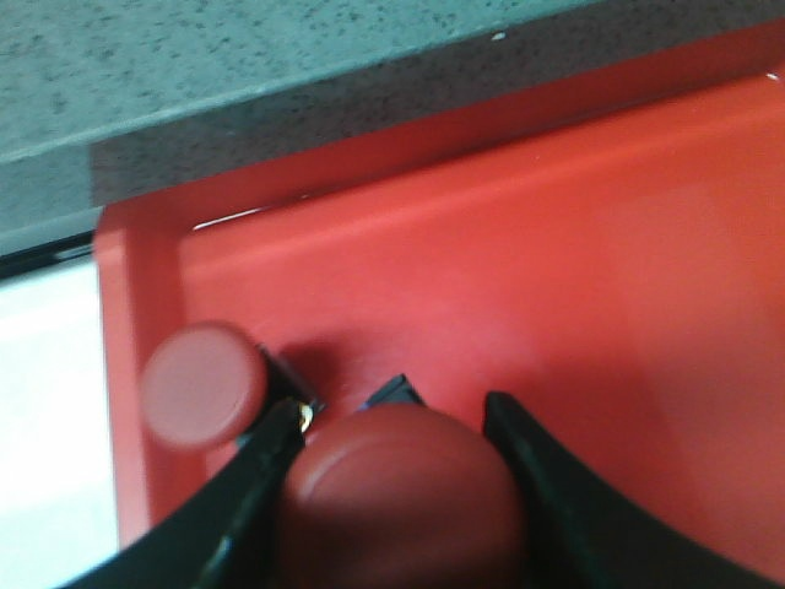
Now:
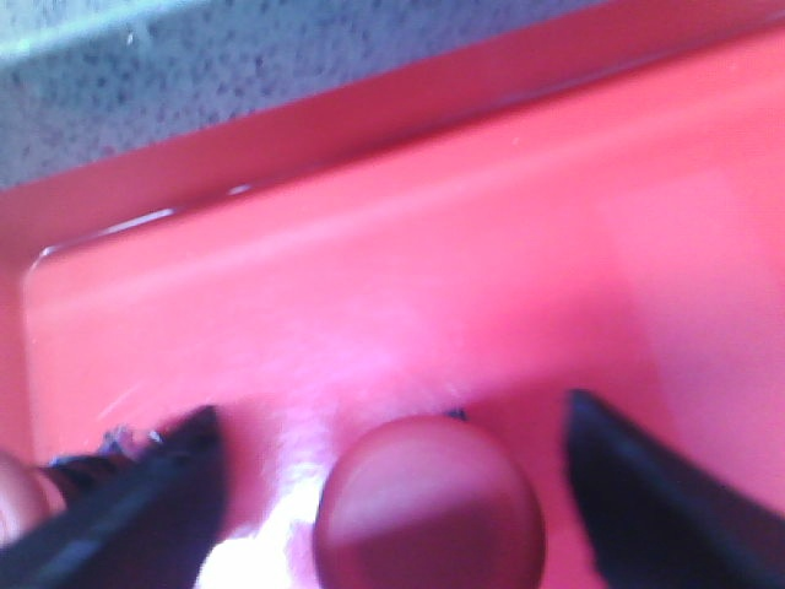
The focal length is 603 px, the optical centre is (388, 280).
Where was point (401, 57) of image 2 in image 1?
[467, 99]
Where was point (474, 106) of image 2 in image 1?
[508, 132]
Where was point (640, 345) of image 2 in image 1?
[622, 300]
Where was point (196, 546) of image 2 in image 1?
on the gripper
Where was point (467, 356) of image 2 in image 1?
[501, 306]
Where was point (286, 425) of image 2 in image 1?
[371, 350]
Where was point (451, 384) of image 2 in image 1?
[489, 325]
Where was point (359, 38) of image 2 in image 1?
[444, 87]
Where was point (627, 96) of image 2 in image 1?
[617, 129]
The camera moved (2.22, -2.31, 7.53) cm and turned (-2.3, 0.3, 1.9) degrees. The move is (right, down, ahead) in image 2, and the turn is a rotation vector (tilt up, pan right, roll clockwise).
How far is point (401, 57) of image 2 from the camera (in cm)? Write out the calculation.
In image 1: (467, 99)
Lens distortion: small
With the camera's turn undone = (467, 99) rotated by (2.3, -0.3, -1.9) degrees = (458, 70)
Disparity in x = 458 − 401 = 57 px
Pixels from centre = 458 − 388 = 70 px
Depth = (focal length × move right − pixels from centre × move ahead) / disparity = (603 × 2.22 − 70 × 7.53) / 57 = (1338.66 − 527.1) / 57 = 811.56 / 57 = 14.2 cm
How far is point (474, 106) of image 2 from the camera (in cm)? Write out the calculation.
In image 1: (508, 132)
Lens distortion: small
With the camera's turn undone = (508, 132) rotated by (2.3, -0.3, -1.9) degrees = (501, 102)
Disparity in x = 501 − 474 = 27 px
Pixels from centre = 501 − 388 = 113 px
Depth = (focal length × move right − pixels from centre × move ahead) / disparity = (603 × 2.22 − 113 × 7.53) / 27 = (1338.66 − 850.89) / 27 = 487.77 / 27 = 18.1 cm
